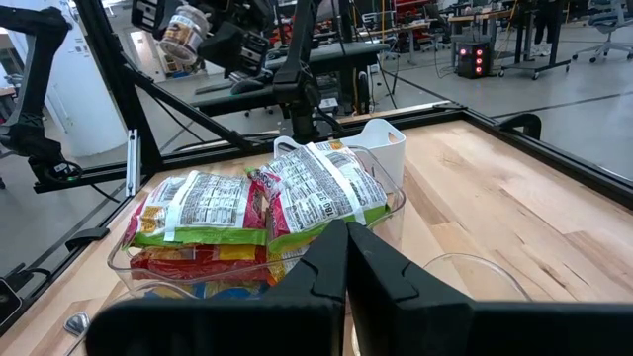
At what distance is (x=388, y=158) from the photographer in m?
0.439

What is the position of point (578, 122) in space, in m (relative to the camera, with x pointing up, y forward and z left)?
(0.538, 2.956, -2.423)

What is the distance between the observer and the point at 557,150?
50.2 cm

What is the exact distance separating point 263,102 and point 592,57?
220.16 inches

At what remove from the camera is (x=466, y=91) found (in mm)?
4388

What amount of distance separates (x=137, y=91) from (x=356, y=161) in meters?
0.649

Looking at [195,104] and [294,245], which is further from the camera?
[195,104]

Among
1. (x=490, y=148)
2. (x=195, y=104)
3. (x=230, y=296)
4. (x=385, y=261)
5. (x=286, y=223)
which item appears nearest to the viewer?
(x=385, y=261)

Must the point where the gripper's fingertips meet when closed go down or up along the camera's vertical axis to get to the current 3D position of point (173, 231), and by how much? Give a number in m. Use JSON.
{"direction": "down", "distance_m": 0.023}

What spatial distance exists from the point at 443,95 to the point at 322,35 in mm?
3445

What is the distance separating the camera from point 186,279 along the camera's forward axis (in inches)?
10.71

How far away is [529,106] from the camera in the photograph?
3.518m

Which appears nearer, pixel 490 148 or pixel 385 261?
pixel 385 261

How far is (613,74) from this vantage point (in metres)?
4.018

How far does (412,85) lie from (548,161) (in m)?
4.775

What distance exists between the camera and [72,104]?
3479 mm

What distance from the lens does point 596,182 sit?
416mm

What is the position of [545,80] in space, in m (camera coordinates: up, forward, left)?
(1.333, 4.265, -3.056)

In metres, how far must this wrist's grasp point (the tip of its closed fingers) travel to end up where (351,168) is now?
0.185

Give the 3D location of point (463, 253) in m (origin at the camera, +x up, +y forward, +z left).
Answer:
(-0.082, 0.355, -0.162)

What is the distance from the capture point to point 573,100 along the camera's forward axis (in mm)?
3461

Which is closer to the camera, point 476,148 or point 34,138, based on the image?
point 476,148

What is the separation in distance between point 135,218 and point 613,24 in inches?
264.32

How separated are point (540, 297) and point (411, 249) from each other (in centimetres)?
12.8

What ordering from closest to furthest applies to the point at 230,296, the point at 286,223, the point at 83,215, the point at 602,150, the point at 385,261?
the point at 385,261 → the point at 286,223 → the point at 230,296 → the point at 602,150 → the point at 83,215

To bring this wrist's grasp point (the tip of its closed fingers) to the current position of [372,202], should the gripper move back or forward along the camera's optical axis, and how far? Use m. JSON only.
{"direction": "forward", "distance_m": 0.158}

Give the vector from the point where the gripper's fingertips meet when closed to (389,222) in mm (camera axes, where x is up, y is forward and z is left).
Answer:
(-17, 165, -51)
